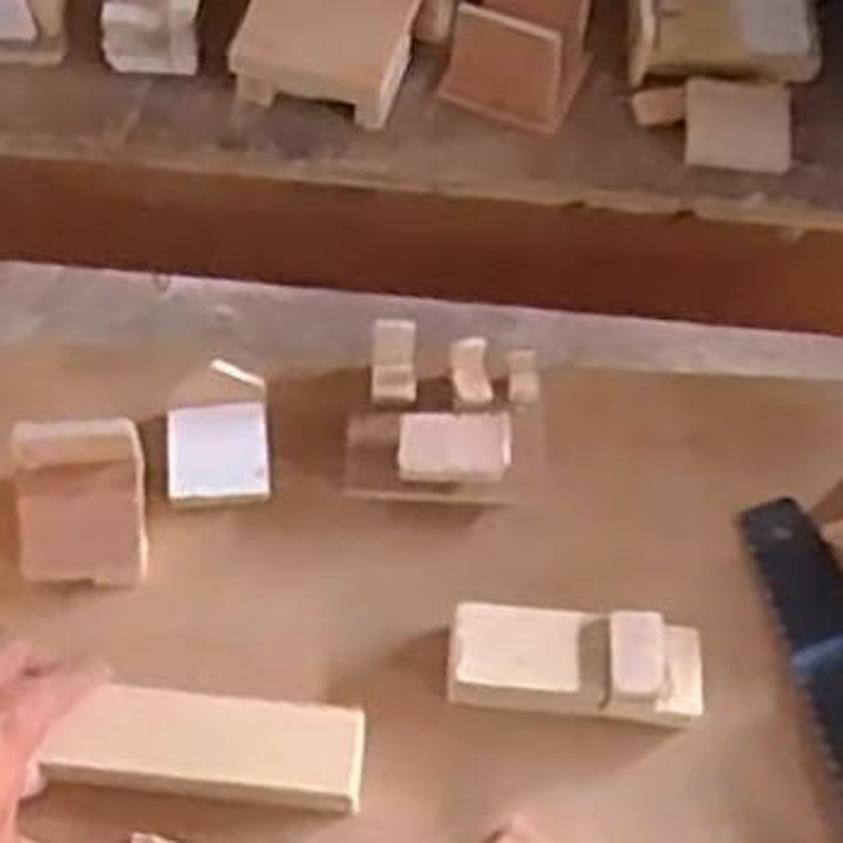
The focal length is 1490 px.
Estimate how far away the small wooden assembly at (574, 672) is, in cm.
64.4
